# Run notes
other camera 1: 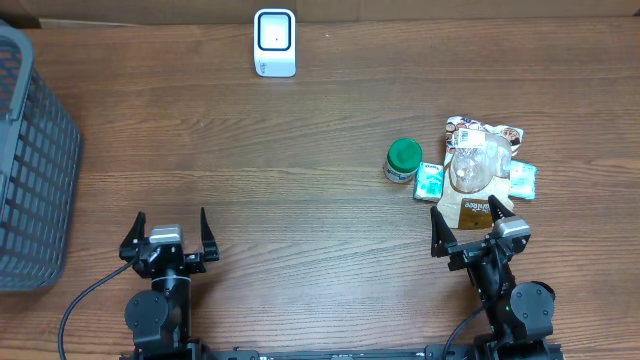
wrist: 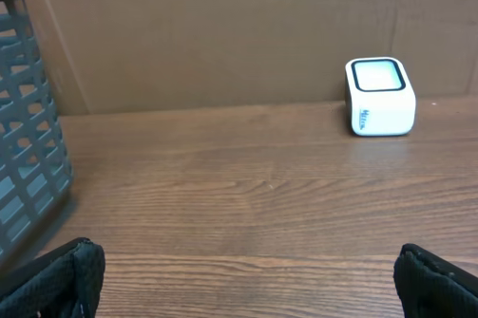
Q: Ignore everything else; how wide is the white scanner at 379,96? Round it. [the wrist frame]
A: Approximately 9 centimetres.
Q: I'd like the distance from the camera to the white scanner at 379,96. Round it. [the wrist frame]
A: Approximately 45 centimetres.
